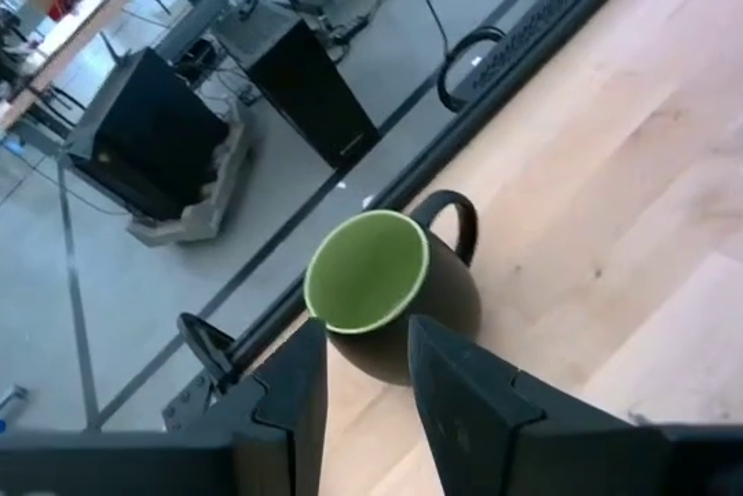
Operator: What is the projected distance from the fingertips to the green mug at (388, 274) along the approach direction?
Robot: approx. 16.5 centimetres
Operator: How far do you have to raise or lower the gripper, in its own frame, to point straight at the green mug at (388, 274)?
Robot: down by 5.5 centimetres
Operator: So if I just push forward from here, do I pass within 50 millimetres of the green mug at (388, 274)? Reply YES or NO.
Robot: NO
